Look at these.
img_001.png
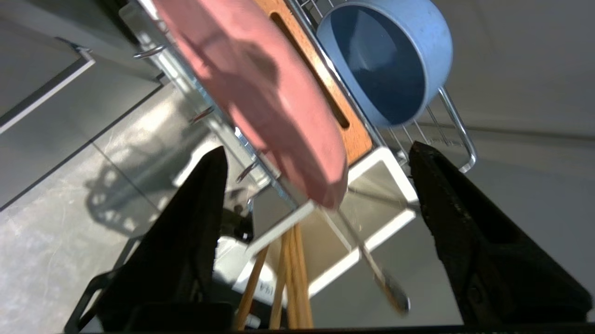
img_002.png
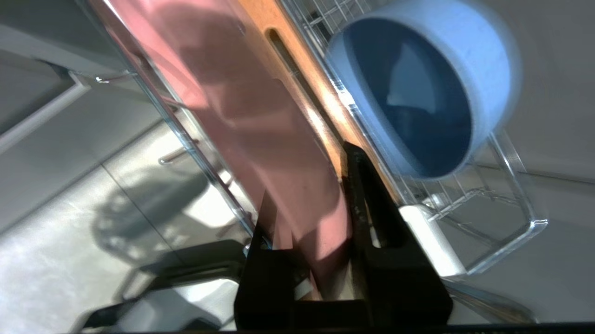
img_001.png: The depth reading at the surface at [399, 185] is 277mm.
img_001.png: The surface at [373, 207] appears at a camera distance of 304mm.
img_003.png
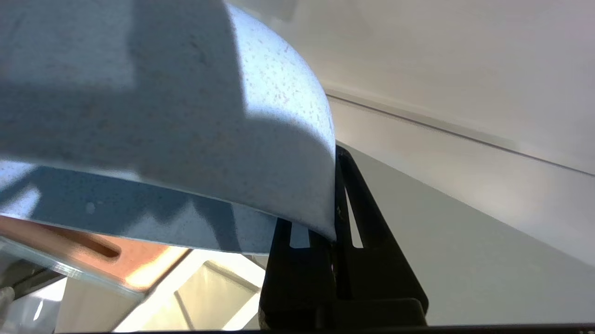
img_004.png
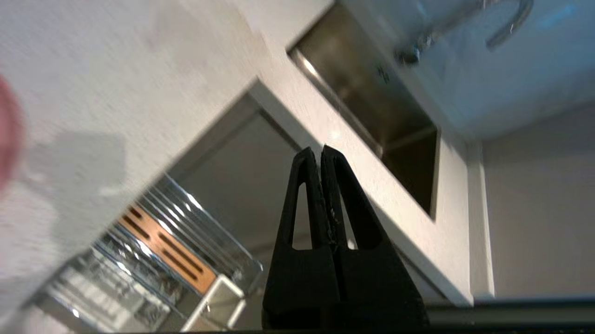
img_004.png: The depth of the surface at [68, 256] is 252mm.
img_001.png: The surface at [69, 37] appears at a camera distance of 339mm.
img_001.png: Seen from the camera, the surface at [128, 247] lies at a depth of 877mm.
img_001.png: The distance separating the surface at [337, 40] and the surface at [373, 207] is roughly 164mm.
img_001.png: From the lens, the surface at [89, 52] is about 389mm away.
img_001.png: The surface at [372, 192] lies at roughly 312mm from the camera.
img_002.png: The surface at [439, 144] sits 193mm from the camera.
